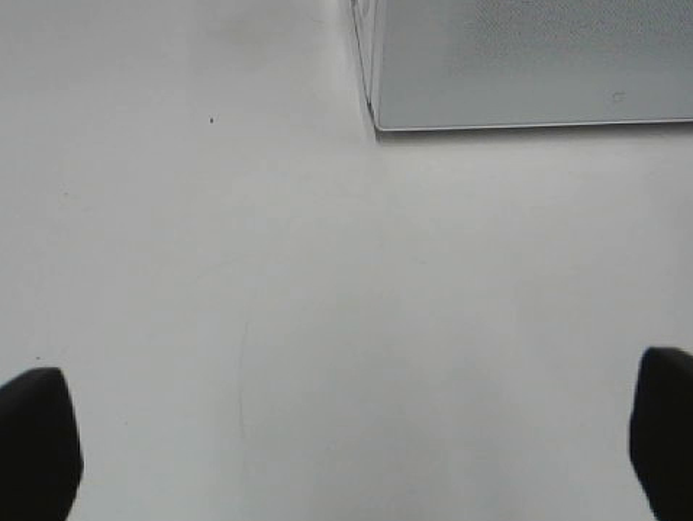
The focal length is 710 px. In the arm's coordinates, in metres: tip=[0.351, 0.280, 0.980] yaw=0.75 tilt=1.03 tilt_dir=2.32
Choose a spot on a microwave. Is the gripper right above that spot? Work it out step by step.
Microwave: pixel (470, 45)
Going straight down, the gripper lands: below the picture
Offset right in the picture ≈ 0.085 m
Offset up in the picture ≈ 0.390 m
Picture right, in the arm's axes = (cos(yaw), sin(yaw)) = (cos(0.75), sin(0.75)) = (0.732, 0.682)
Picture up, in the arm's axes = (-sin(yaw), cos(yaw)) = (-0.682, 0.732)
Move = offset right · picture right + offset up · picture up = 0.085 · (0.732, 0.682) + 0.390 · (-0.682, 0.732) = (-0.204, 0.343) m
Target = tip + move = (0.351, 0.280) + (-0.204, 0.343) = (0.147, 0.623) m
Distance to move = √((-0.204)² + 0.343²) = 0.399 m
Lined up (within 0.02 m)? 0.399 ≥ 0.02, so no
